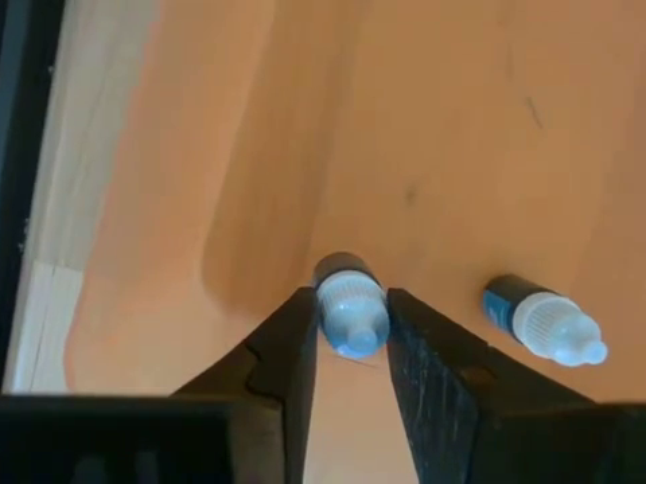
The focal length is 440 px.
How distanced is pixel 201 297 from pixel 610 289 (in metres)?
0.143

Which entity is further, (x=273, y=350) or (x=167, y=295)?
(x=167, y=295)

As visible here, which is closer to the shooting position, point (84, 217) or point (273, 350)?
point (273, 350)

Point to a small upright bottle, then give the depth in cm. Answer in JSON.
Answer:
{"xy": [350, 312], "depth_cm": 9.8}

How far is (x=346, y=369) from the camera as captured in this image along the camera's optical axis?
155mm

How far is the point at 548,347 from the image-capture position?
0.377ft

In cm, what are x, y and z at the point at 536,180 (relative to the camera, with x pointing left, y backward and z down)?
(-7.2, -14.8, -2.1)

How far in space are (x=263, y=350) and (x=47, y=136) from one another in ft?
0.386

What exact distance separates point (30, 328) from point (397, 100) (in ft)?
0.485

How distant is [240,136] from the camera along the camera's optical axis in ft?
0.466

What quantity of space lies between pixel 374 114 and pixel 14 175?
4.67 inches

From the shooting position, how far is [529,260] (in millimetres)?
152

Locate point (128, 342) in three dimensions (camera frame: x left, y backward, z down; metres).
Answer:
(0.068, -0.150, 0.035)

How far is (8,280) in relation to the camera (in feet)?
0.473

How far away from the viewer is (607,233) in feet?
0.499

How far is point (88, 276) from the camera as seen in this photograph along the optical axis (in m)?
0.147

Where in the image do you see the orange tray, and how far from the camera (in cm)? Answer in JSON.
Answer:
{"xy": [446, 148], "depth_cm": 14.6}

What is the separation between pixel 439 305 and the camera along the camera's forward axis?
0.502 ft

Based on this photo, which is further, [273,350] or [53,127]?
[53,127]
